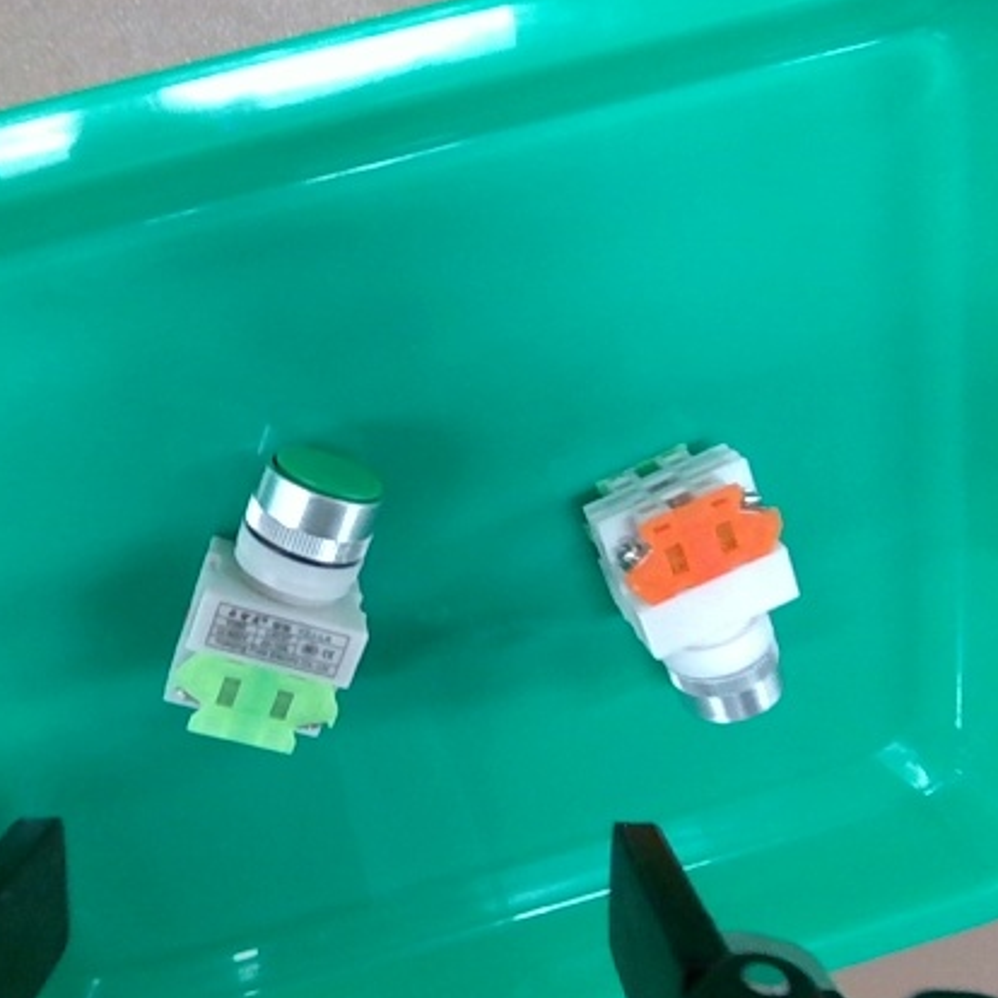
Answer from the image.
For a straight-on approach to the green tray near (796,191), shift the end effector 3.9 inches to the right and 4.9 inches up.
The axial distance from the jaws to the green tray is 2.2 inches.
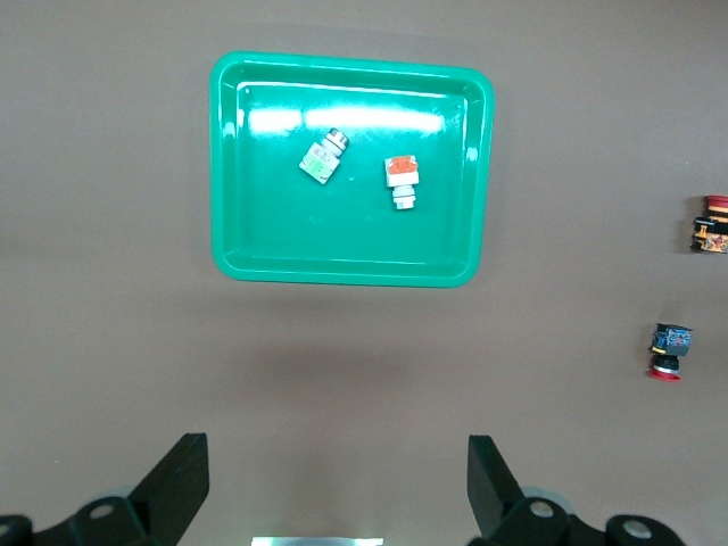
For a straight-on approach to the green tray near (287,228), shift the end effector 3.7 inches to the left and 3.6 inches up.
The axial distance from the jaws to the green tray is 16.1 inches.
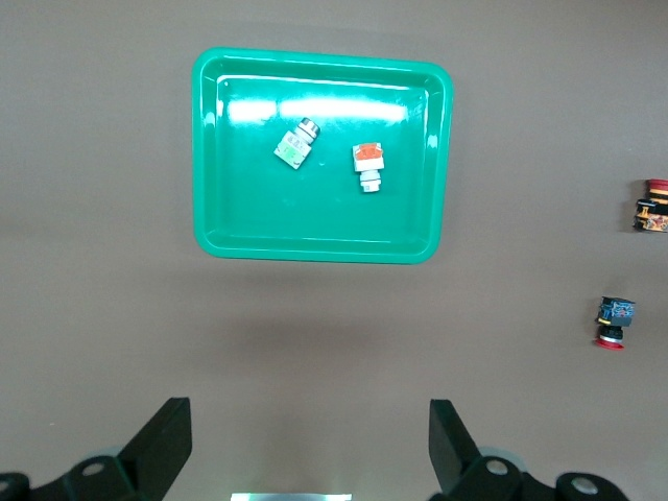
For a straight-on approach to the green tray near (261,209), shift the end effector 3.8 inches to the left and 3.6 inches up.
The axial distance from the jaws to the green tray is 16.0 inches.
